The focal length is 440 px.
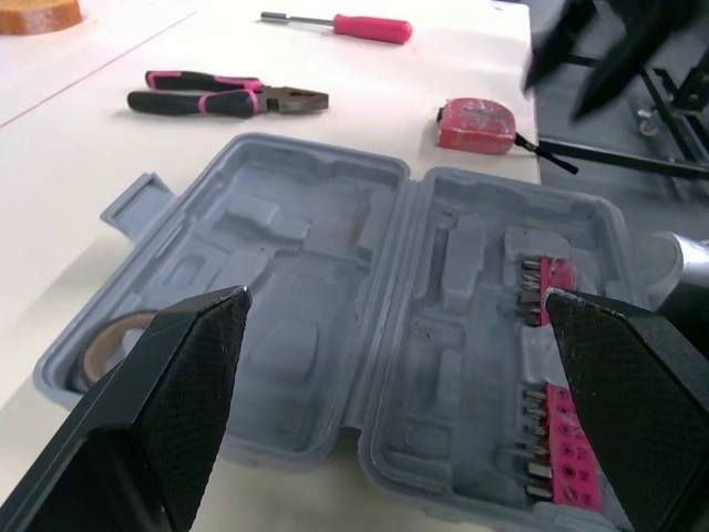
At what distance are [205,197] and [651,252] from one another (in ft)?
1.139

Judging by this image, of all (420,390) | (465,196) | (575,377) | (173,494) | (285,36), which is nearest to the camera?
(173,494)

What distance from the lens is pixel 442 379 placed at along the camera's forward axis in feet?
0.610

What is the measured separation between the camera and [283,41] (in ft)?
1.529

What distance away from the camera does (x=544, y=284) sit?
0.719 ft

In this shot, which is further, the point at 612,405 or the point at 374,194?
the point at 374,194

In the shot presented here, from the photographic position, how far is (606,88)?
0.839 feet

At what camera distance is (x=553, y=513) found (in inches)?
5.63

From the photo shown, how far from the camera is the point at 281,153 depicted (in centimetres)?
28.7

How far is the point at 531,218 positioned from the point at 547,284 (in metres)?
0.062

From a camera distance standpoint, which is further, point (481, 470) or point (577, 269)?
point (577, 269)

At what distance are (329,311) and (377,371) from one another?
0.042 meters

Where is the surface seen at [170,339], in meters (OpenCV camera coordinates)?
(-0.029, 0.012, 0.069)

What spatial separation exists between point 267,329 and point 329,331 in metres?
0.028

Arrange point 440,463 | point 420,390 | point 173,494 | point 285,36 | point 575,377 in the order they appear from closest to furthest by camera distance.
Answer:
point 173,494 < point 575,377 < point 440,463 < point 420,390 < point 285,36

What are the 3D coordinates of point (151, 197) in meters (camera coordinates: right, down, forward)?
(-0.107, -0.036, 0.229)

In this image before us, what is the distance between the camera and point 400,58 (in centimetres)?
45.6

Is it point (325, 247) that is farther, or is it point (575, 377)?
point (325, 247)

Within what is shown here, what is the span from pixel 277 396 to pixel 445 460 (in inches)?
2.76

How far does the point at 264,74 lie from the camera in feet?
1.333

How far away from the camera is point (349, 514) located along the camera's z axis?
15.2 centimetres

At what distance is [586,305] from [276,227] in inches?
7.11

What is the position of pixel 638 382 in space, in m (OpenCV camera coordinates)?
(0.046, 0.019, 0.069)
